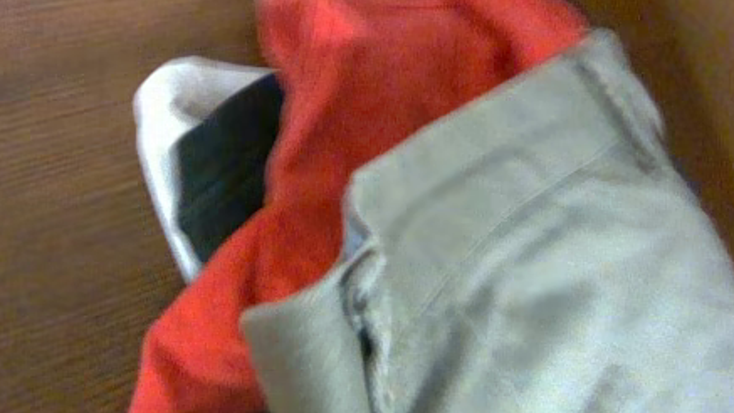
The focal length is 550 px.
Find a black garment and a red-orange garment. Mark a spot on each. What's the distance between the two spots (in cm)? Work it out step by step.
Black garment: at (224, 150), depth: about 18.6 cm
Red-orange garment: at (383, 57), depth: about 19.9 cm
Difference in the image plane: about 6.6 cm
Depth difference = 19.9 - 18.6 = 1.3 cm
Distance = sqrt(difference in the image plane^2 + depth difference^2) = sqrt(6.6^2 + 1.3^2) = 6.7 cm
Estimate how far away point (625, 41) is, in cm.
34.0
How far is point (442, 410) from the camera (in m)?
0.19
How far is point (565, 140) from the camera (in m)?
0.22
